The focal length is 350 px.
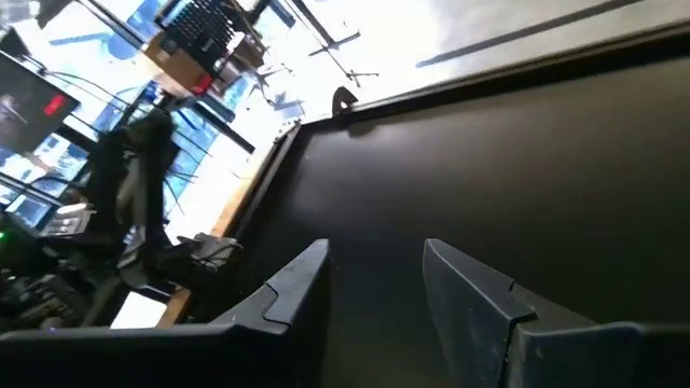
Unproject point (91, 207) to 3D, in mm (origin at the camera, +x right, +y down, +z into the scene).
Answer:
(-398, 20, 529)

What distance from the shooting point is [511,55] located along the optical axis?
1.803 m

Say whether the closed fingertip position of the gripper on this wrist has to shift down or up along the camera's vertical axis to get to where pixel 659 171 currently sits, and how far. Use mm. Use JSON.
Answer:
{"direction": "up", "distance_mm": 38}

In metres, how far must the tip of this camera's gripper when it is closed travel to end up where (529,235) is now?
0.282

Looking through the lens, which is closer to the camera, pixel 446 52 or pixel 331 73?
pixel 446 52

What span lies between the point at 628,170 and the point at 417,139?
26.5cm

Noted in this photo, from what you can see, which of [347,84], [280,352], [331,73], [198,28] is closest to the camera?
[280,352]

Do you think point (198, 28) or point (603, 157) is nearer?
point (603, 157)

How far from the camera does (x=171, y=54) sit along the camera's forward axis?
211.2 cm

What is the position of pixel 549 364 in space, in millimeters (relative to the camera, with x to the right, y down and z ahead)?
(29, 25, 51)

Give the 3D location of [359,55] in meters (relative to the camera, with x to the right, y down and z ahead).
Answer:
(0.064, -1.172, 2.953)

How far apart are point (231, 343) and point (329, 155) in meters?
0.630

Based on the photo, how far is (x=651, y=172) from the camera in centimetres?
30.2

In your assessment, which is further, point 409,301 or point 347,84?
point 347,84

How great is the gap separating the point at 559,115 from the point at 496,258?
0.182 metres

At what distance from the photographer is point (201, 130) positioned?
3175 mm

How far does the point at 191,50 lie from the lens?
213.7 cm

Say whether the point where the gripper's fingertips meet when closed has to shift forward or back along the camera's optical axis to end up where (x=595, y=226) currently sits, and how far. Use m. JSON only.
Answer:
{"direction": "forward", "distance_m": 0.198}

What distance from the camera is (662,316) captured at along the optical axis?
249 mm

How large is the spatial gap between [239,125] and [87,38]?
1.473 m

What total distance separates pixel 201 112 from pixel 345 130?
2.214m

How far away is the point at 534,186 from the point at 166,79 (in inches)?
94.36

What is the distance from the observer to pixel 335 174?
0.609m

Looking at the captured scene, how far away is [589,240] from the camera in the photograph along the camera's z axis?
0.304 meters

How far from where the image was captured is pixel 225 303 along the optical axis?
605 mm

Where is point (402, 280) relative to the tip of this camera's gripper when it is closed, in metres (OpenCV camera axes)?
(0.048, 0.081, 0.294)

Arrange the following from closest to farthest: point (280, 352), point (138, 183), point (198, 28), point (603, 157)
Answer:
point (280, 352), point (603, 157), point (138, 183), point (198, 28)
